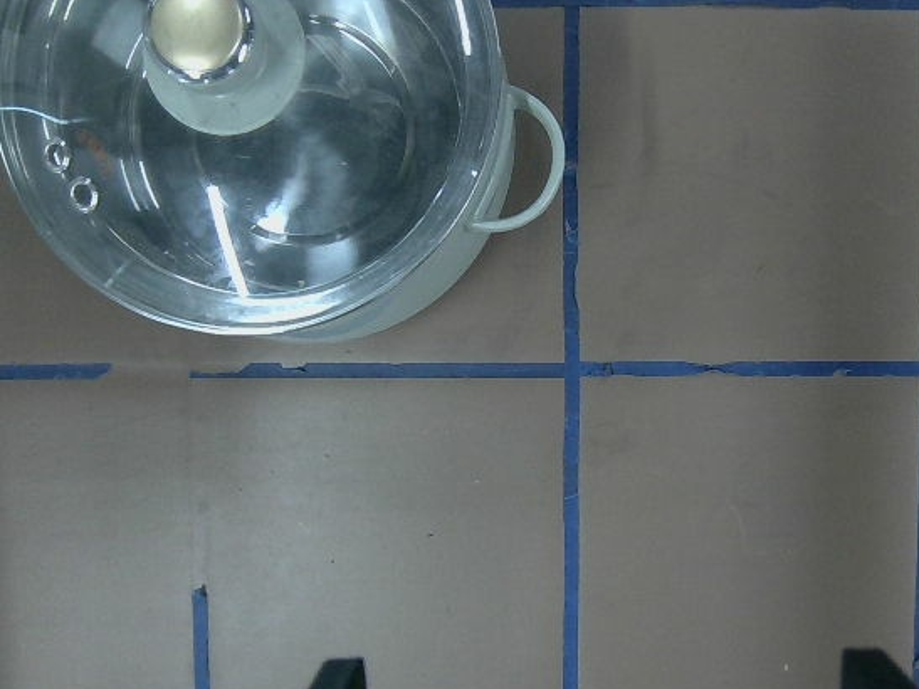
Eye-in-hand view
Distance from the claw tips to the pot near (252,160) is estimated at 13.6 in.
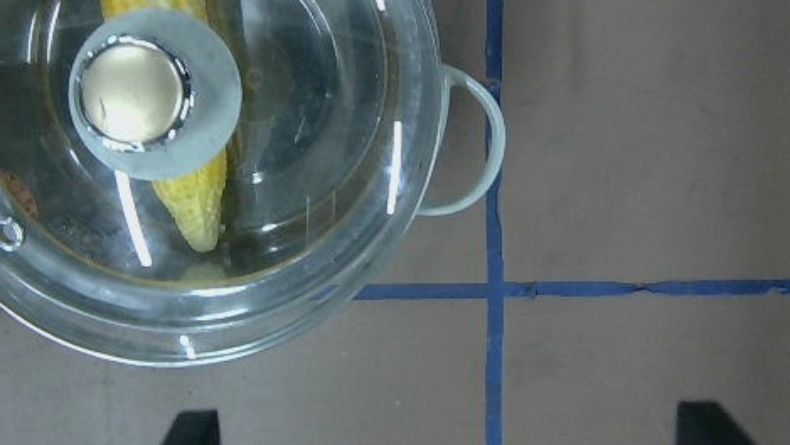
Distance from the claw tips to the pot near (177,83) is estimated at 6.8 in.
